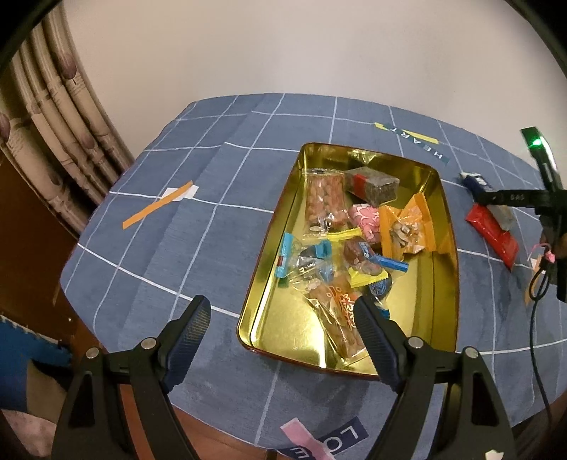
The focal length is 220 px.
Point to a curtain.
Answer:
(53, 117)

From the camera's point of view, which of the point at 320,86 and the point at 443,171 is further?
the point at 320,86

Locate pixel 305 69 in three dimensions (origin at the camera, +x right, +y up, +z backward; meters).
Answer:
(0.052, 0.391, -0.383)

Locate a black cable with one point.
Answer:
[531,336]

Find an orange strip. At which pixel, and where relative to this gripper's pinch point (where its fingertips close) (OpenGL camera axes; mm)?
[152, 207], offset (-203, 86, -164)

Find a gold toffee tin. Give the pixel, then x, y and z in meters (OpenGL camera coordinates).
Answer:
(445, 283), at (0.157, -0.042, -0.165)

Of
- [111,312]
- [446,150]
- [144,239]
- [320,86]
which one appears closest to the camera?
[111,312]

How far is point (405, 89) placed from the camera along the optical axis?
344mm

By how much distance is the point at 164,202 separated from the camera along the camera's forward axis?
0.975ft

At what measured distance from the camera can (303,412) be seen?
0.486ft

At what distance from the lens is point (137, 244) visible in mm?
262

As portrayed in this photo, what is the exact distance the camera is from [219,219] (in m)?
0.265

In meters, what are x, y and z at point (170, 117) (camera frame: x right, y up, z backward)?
(-0.374, 0.414, -0.577)

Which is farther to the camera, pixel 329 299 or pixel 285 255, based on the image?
pixel 285 255

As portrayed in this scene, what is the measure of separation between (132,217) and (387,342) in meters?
0.368

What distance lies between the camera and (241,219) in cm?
26.1

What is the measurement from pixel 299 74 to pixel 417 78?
273mm

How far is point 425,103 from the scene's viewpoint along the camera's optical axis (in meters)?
0.350

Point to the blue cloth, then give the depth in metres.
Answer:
(170,255), 0.243 metres

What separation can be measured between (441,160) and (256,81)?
45.2 cm

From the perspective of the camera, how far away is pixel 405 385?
4.9cm

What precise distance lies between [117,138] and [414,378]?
1.118 meters
